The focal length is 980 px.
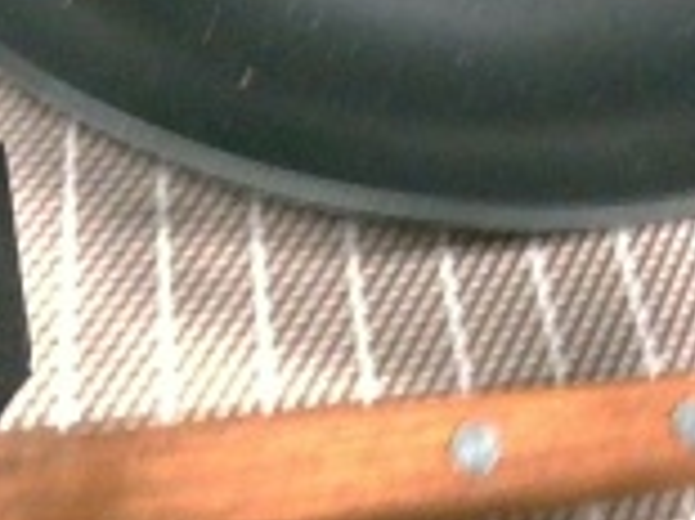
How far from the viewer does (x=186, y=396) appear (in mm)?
129

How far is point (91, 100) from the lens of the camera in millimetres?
116

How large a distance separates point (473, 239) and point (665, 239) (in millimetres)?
28

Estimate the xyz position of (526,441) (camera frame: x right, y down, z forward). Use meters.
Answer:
(0.021, 0.021, 0.117)

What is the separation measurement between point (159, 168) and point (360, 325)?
37 mm

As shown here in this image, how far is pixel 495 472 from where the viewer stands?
11.6 cm

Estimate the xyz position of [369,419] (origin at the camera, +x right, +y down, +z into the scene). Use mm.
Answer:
(3, 18, 117)

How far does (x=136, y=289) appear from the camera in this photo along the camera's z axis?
134 millimetres

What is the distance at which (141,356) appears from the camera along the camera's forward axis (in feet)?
0.428

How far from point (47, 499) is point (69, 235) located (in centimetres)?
3.8

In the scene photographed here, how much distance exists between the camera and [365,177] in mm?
115

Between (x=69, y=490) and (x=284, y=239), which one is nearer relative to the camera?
(x=69, y=490)

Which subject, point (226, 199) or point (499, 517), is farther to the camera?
point (226, 199)

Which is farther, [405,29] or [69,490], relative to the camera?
[405,29]

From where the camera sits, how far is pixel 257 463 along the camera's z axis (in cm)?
11.5

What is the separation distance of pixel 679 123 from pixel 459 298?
0.038 m

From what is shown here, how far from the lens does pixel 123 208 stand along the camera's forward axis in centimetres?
13.8

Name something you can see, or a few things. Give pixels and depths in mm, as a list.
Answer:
- knife (356,468): 115 mm
- placemat (535,289): 135 mm
